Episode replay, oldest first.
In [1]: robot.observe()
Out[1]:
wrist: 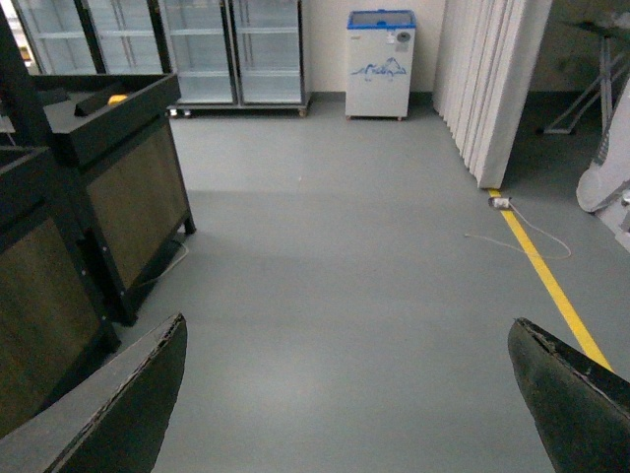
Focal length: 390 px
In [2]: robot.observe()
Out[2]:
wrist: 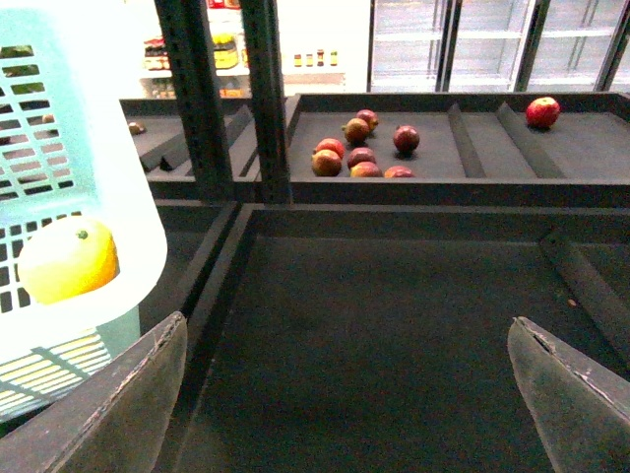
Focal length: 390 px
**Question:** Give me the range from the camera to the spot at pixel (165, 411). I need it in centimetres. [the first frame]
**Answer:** Approx. 8.8 cm

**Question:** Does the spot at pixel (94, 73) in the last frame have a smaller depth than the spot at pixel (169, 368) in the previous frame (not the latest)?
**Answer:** No

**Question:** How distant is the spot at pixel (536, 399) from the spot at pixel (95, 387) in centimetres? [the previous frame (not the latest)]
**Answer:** Approx. 9.3 cm

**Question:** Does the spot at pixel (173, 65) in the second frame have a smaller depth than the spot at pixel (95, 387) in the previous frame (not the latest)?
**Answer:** No

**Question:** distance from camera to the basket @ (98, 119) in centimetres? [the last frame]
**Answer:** Approx. 25.9 cm

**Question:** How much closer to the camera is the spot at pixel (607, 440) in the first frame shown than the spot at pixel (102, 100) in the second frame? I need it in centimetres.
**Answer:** 18.8 cm

